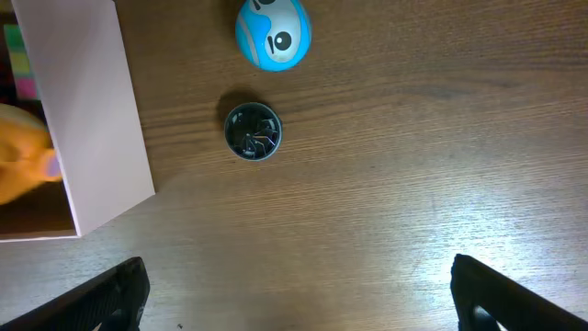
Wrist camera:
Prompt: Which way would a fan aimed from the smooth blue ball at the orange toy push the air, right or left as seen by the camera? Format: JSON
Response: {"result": "left"}

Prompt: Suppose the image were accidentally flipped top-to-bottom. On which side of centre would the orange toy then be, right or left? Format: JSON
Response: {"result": "left"}

